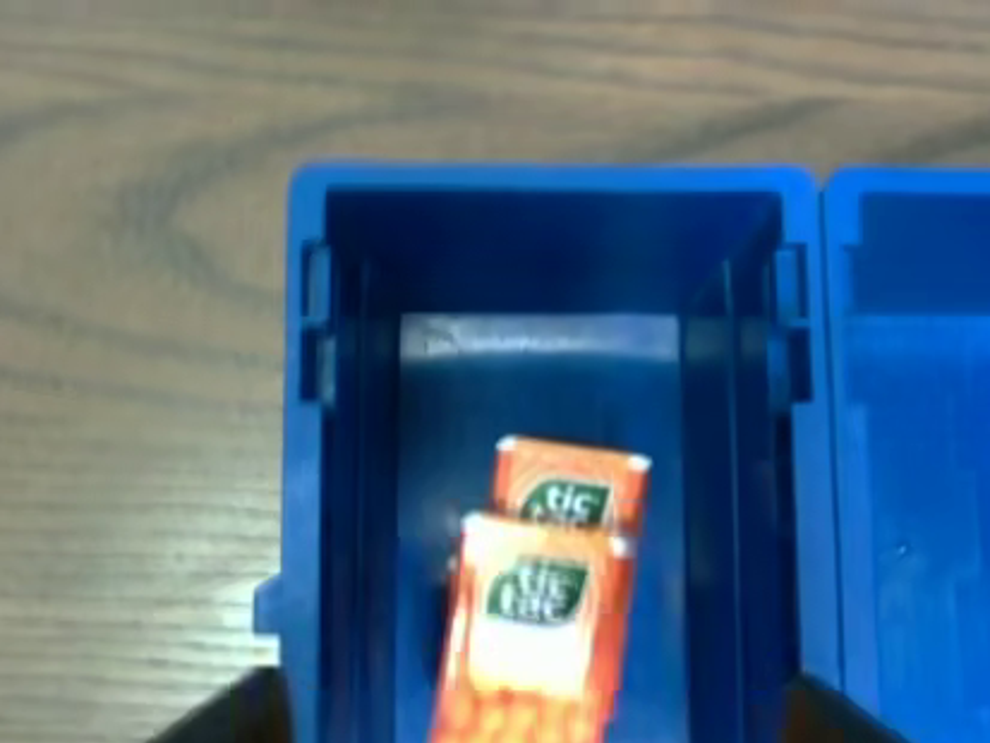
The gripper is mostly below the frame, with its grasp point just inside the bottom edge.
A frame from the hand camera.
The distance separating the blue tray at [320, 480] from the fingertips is 6 cm.
